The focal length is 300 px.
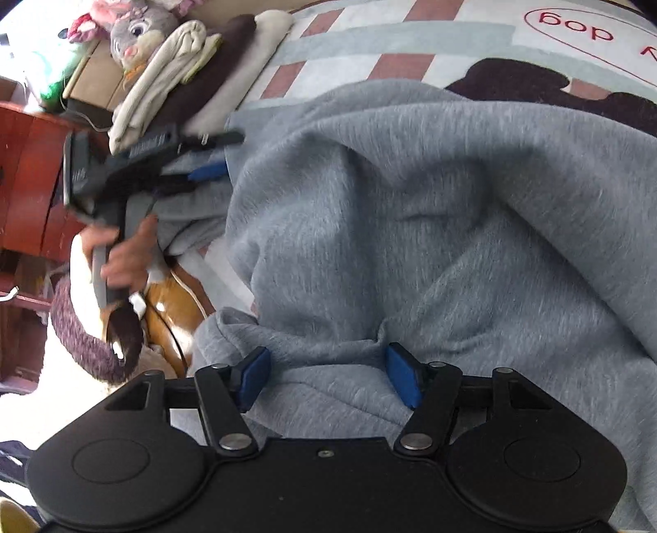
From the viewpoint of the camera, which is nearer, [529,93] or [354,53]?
[529,93]

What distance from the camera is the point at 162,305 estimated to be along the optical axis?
464 millimetres

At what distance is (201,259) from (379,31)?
371 millimetres

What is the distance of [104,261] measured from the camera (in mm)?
218

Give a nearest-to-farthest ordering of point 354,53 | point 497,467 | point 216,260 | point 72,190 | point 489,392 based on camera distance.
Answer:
point 497,467, point 489,392, point 72,190, point 354,53, point 216,260

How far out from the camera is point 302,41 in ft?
1.126

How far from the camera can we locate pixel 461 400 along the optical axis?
7.9 centimetres

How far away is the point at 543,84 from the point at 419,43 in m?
0.136

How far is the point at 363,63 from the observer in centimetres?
26.0

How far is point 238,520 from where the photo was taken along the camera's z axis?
0.035 m

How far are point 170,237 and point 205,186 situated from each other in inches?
4.50

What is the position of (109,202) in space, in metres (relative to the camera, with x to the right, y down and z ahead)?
(-0.201, -0.076, 0.224)

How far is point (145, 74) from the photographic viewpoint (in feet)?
1.028

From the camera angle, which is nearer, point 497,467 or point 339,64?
point 497,467

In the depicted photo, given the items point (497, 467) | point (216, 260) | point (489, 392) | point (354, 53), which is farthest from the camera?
point (216, 260)

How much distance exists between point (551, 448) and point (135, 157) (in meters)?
0.297

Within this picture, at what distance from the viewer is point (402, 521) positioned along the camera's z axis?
0.117 feet

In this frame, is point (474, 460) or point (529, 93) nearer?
point (474, 460)

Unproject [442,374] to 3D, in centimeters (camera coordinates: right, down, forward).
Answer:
(3.7, 2.8, 8.4)

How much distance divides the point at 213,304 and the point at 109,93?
837mm

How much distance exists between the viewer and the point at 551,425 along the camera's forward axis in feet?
0.165

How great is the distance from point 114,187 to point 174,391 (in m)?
0.229

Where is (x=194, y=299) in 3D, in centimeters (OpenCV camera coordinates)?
(-17.5, 2.2, 38.6)
